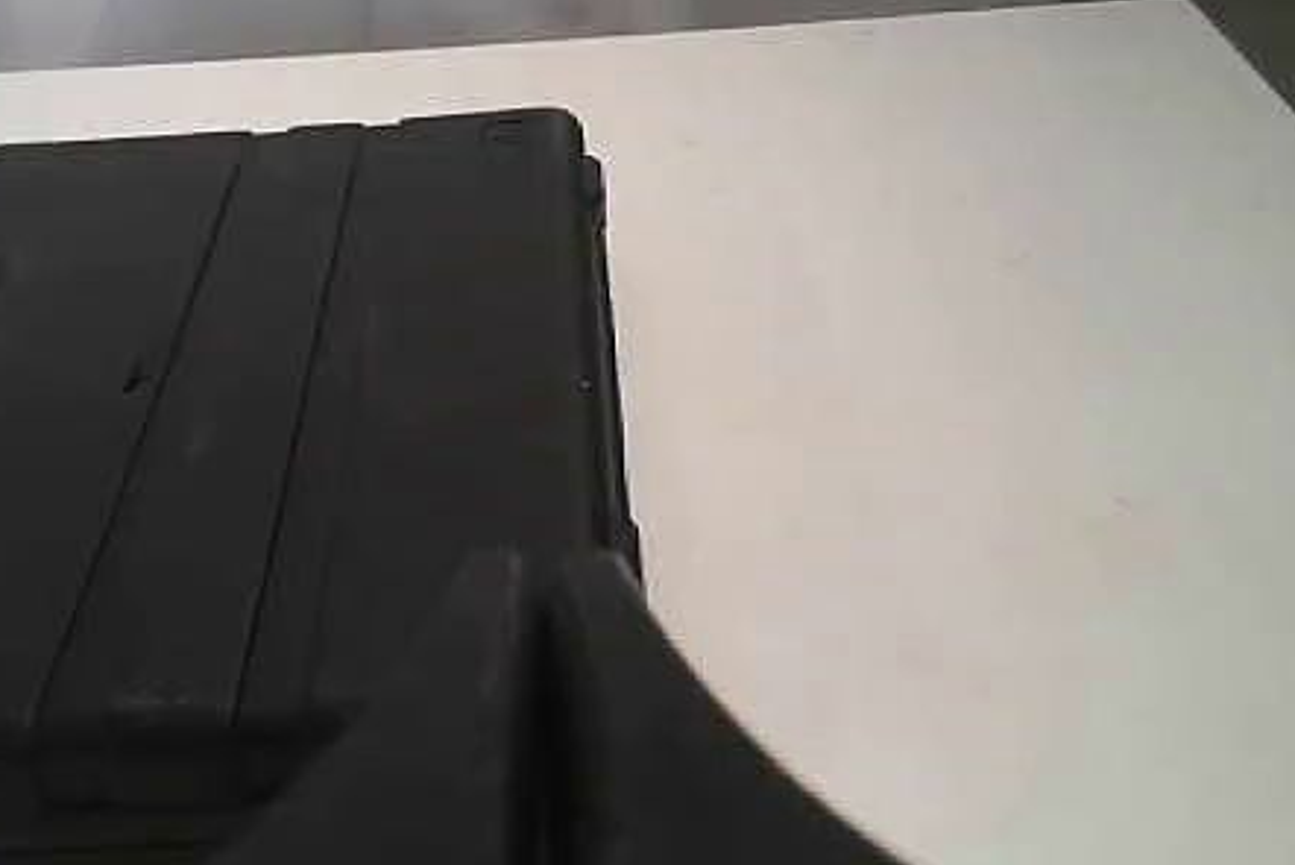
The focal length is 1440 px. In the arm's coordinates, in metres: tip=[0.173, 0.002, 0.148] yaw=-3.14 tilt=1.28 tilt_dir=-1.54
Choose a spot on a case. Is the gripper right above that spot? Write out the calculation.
Case: at (145, 491)
Spot straight below the gripper: below the picture
Offset right in the picture ≈ -0.095 m
Offset up in the picture ≈ 0.171 m
Picture right, in the arm's axes = (cos(yaw), sin(yaw)) = (cos(-3.14), sin(-3.14)) = (-1.000, -0.002)
Picture up, in the arm's axes = (-sin(yaw), cos(yaw)) = (0.002, -1.000)
Move = offset right × picture right + offset up × picture up = -0.095 × (-1.000, -0.002) + 0.171 × (0.002, -1.000) = (0.095, -0.171) m
New position = tip + move = (0.173, 0.002) + (0.095, -0.171) = (0.268, -0.169) m
Distance to move = √(0.095² + (-0.171)²) = 0.196 m
Lined up (within 0.02 m)? 0.196 ≥ 0.02, so no
